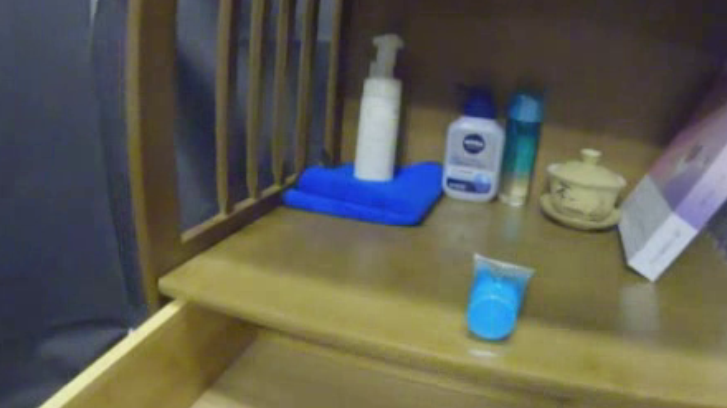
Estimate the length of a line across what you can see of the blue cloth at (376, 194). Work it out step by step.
Actual span ≈ 16.1 cm
Endpoints: (285, 194), (440, 194)
Span in pixels = 440 - 285 = 155 px
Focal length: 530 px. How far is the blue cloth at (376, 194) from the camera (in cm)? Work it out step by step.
Depth = focal length × actual span / span in pixels = 530 × 16.1 / 155 = 55.1 cm
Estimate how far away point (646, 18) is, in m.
0.48
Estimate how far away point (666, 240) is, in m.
0.41
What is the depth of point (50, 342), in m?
1.07
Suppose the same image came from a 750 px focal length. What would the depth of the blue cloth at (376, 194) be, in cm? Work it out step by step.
Depth = focal length × actual span / span in pixels = 750 × 16.1 / 155 = 77.9 cm
